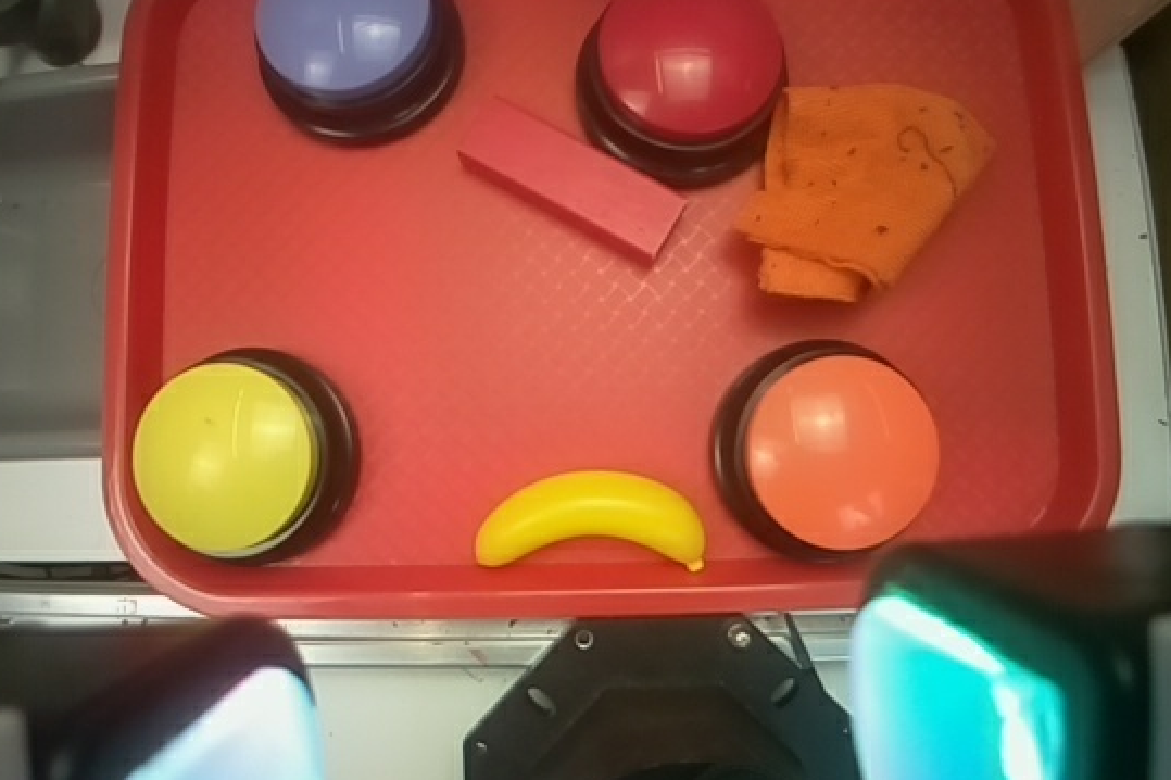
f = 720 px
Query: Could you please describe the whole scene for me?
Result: A red tray sits on a pale work surface, holding several round, domed push buttons in different colours with black bases. A yellow banana, a reddish rectangular block and a folded orange cloth with dark specks are also on the tray. Parts of a dark gripper are visible along the bottom of the view.
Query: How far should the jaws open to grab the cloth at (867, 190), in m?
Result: Roughly 0.078 meters.
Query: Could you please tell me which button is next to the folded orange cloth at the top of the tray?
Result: The red button is next to the folded orange cloth.
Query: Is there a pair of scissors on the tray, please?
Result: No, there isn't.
